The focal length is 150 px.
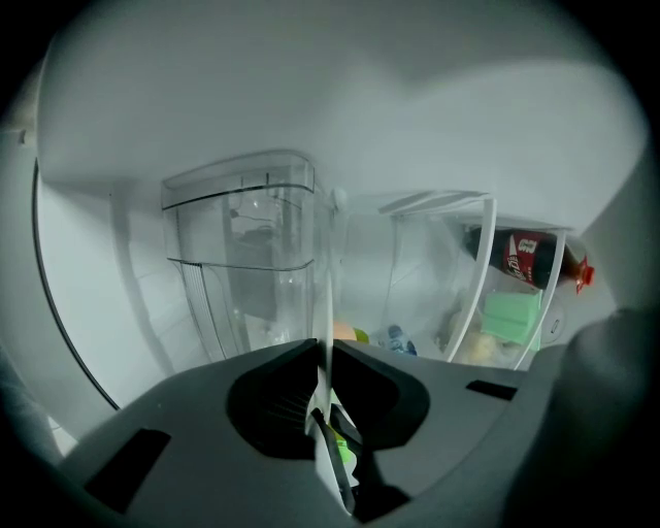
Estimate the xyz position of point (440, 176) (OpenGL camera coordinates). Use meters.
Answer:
(0.089, 0.069, -0.098)

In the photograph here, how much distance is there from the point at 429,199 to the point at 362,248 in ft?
0.815

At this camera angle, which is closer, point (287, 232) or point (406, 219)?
point (287, 232)

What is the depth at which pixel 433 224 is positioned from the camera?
365 millimetres

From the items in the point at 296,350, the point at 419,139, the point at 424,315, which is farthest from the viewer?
the point at 424,315

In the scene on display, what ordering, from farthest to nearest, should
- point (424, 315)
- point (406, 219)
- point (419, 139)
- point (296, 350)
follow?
point (424, 315)
point (406, 219)
point (296, 350)
point (419, 139)

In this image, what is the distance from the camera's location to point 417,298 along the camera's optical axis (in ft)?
1.387

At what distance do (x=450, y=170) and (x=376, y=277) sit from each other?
361 mm

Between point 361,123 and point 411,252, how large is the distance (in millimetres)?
400

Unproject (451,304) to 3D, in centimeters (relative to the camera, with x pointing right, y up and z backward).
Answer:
(39.1, -13.0, -41.1)

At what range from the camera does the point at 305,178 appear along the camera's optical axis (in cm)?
9.9

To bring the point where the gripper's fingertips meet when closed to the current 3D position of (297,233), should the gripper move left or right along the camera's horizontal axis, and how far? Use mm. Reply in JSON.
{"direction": "left", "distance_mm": 29}

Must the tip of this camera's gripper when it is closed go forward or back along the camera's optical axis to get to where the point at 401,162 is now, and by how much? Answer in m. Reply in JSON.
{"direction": "back", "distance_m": 0.021}

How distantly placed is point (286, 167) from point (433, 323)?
0.567 metres

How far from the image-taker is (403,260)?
40.2 centimetres

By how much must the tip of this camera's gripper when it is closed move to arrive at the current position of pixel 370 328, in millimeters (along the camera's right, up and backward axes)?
(128, -153, -357)

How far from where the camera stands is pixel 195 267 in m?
0.105

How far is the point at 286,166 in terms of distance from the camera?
93 mm

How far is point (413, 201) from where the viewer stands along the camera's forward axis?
195 mm

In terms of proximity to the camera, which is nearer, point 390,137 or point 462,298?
point 390,137

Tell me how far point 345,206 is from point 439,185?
8.52 inches

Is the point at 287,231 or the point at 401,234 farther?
the point at 401,234

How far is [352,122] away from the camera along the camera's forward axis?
55 mm

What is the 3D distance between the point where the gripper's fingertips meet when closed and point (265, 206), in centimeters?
10.4

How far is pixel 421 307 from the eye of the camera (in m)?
0.428

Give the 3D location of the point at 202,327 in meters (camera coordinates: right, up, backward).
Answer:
(-0.125, -0.063, -0.124)

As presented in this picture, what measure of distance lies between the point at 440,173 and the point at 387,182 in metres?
0.051
